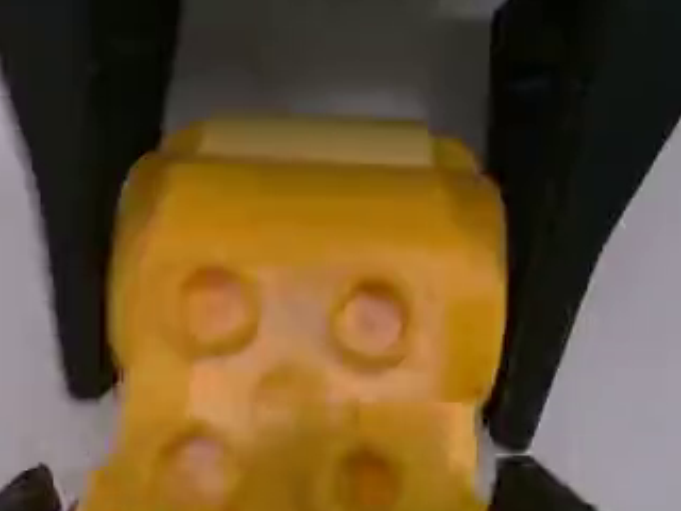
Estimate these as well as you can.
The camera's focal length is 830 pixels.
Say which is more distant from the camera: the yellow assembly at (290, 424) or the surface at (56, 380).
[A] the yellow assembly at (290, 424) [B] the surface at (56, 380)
B

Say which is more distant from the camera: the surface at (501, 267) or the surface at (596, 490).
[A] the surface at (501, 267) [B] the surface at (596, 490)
B

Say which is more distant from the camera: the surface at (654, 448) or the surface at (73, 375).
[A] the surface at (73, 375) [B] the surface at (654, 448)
B

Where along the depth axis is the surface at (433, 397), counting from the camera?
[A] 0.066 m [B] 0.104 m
B

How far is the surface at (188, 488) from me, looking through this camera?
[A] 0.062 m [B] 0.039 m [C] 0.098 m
C

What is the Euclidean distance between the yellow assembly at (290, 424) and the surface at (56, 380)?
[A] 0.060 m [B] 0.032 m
A

